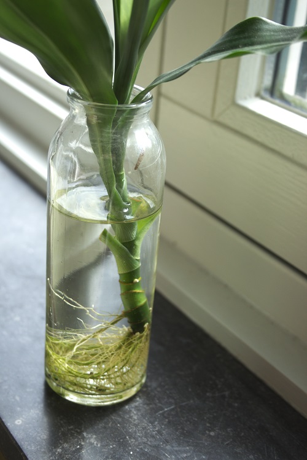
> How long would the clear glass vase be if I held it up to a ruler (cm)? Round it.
I'd put the clear glass vase at 19cm.
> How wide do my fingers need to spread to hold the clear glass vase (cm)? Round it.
It measures about 7cm.
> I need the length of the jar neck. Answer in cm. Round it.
Maybe 5cm.
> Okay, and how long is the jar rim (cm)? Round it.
About 5cm.
